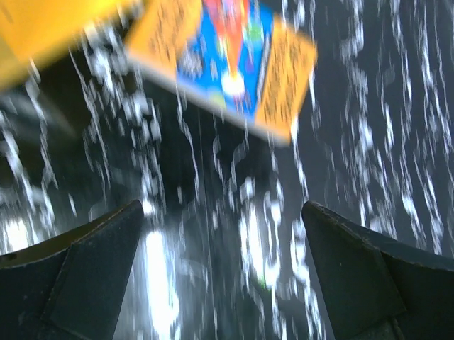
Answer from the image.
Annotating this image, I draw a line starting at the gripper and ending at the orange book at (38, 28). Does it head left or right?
left

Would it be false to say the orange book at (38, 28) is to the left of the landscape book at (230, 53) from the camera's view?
no

